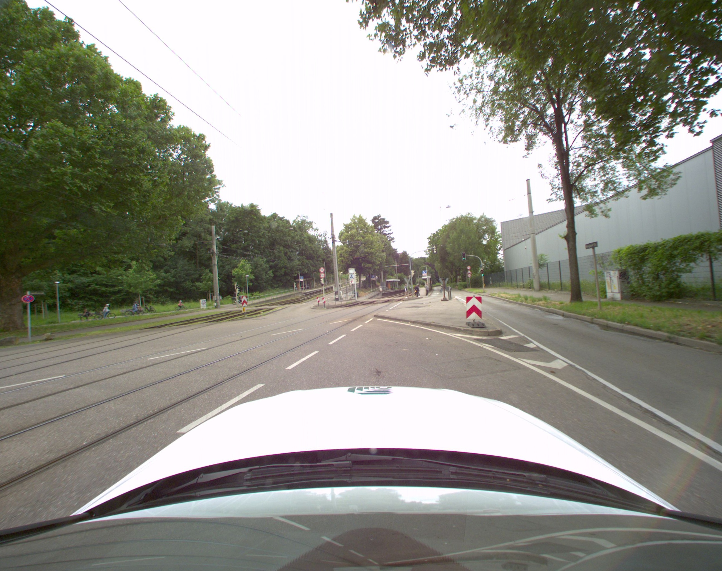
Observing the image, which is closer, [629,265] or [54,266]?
[629,265]

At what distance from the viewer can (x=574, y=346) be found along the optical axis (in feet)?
21.0

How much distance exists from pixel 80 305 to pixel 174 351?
42335 millimetres

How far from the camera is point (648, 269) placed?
501 inches

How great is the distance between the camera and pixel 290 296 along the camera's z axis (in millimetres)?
52444

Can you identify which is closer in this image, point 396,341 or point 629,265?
point 396,341

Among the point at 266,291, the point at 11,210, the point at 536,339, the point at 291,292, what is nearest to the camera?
the point at 536,339

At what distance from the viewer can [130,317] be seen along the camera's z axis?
26635mm

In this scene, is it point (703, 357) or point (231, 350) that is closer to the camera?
point (703, 357)

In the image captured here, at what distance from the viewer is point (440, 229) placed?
76.9m

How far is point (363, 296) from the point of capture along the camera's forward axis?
45.9m

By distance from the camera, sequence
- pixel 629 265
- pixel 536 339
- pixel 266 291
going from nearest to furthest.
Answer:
pixel 536 339 < pixel 629 265 < pixel 266 291

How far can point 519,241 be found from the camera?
167ft

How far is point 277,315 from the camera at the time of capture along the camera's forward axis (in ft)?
66.8

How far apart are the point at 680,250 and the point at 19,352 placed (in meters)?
27.7

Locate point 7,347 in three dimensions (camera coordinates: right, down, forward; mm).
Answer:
(-18218, 3167, 13729)

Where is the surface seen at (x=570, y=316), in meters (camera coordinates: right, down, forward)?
(8.65, 1.36, 11.43)

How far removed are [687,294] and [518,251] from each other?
35.6 metres

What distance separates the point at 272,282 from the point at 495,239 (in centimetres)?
5187

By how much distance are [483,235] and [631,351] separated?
54442 millimetres

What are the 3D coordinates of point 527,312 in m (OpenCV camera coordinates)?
(8.14, 1.41, 13.65)

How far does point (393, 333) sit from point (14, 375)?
977cm

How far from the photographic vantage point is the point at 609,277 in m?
15.1
